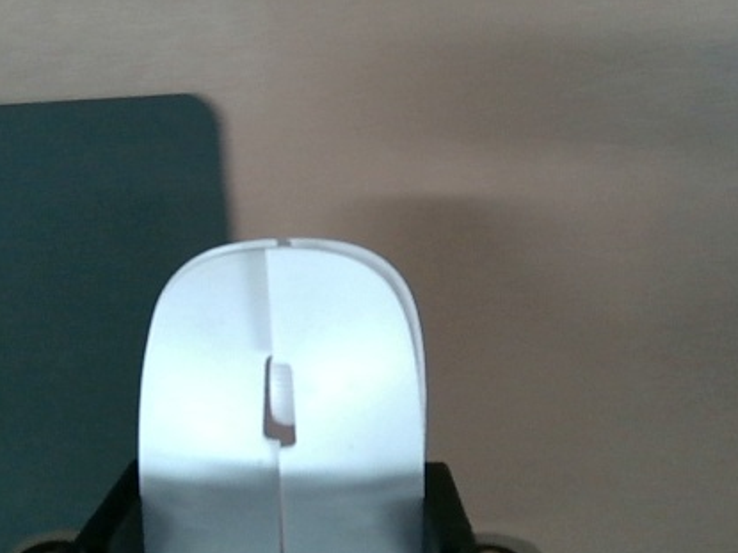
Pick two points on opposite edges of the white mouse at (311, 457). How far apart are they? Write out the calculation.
True span ≈ 5.7 cm
Opposite edges: (139, 457), (422, 457)
Span in the image = 422 − 139 = 283 px
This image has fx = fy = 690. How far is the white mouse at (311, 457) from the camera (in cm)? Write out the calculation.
Depth = focal length × true span ÷ span in the image = 690 × 5.7 ÷ 283 = 13.9 cm
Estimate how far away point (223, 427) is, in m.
0.136
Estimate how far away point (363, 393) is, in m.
0.135
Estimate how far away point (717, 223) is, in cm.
21.2
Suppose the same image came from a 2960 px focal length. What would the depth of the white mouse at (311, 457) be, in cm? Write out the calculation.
Depth = focal length × true span ÷ span in the image = 2960 × 5.7 ÷ 283 = 59.6 cm
